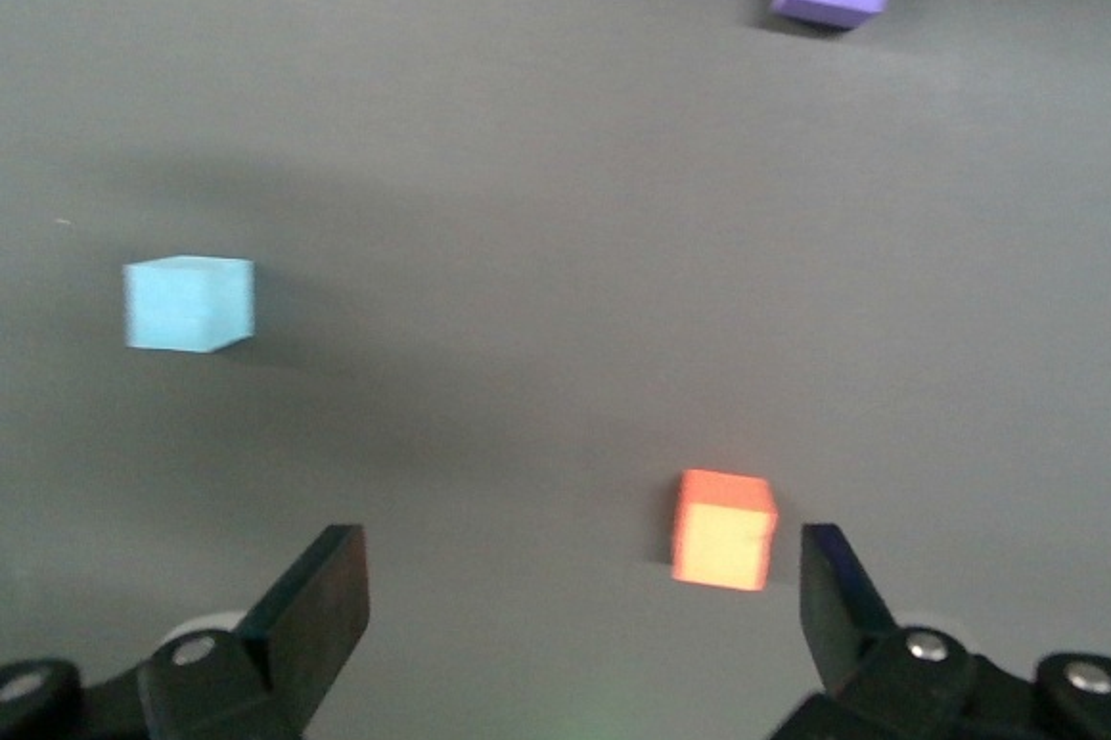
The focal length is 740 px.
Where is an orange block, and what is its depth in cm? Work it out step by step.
Location: (725, 510)
Opposite edges: (716, 586), (733, 476)
Span in the image = √((733 - 716)² + (586 - 476)²) = 111 px
True span ≈ 8.2 cm
Distance from the camera = focal length × true span / span in the image = 740 × 8.2 / 111 = 54.7 cm
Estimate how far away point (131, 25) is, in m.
0.56
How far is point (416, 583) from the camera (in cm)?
62.3
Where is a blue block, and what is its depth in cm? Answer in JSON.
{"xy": [188, 303], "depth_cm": 53.4}
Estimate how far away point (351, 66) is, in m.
0.56
